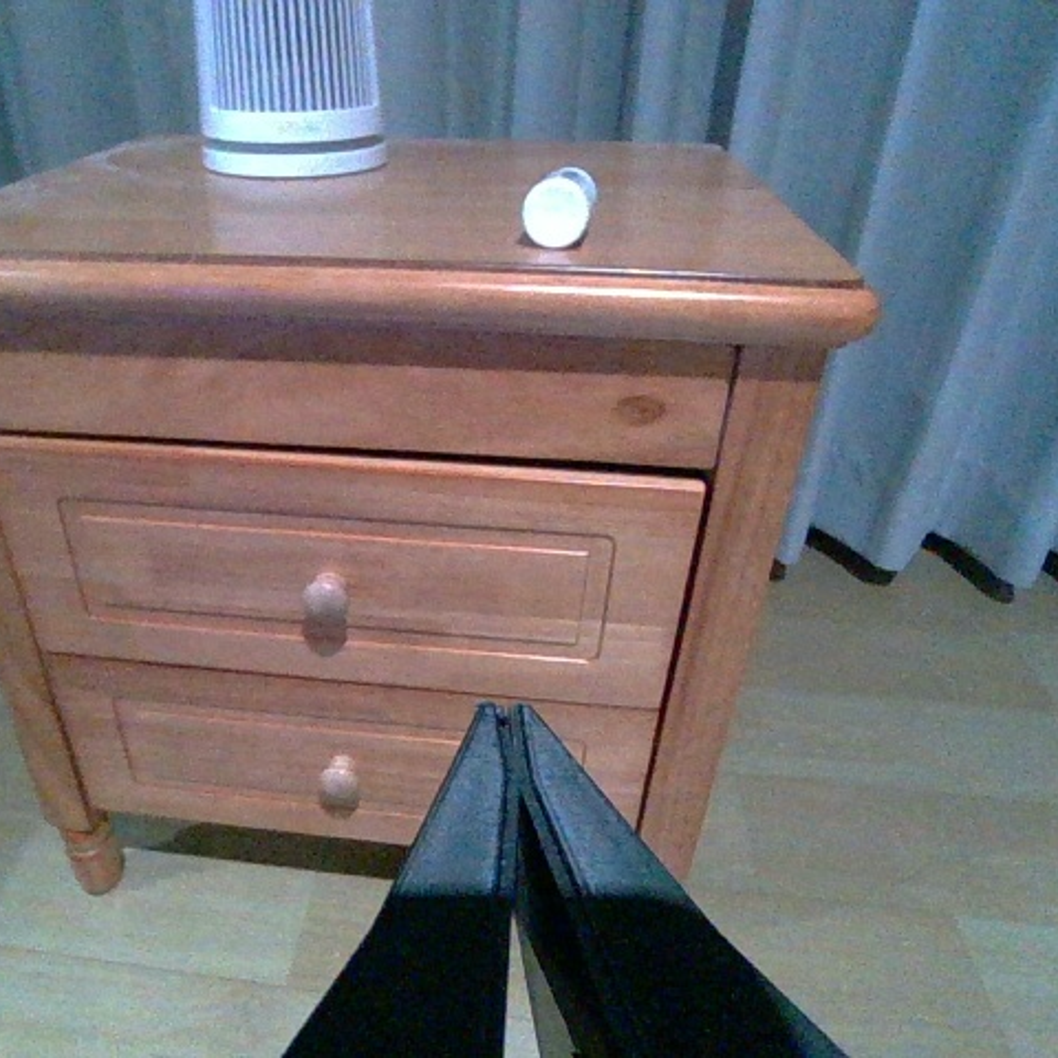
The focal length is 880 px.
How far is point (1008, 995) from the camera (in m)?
0.62
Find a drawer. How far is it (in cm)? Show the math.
Pixel: (463, 578)
Endpoints: (6, 535), (682, 595)
Size in the image = sqrt((682 - 6)^2 + (595 - 535)^2) = 679 px
Real size: about 37.7 cm
Depth = focal length * real size / size in the image = 880 * 37.7 / 679 = 48.9 cm
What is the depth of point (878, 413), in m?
0.96
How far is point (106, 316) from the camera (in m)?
0.41
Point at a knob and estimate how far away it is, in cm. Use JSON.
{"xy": [336, 781], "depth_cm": 57.0}
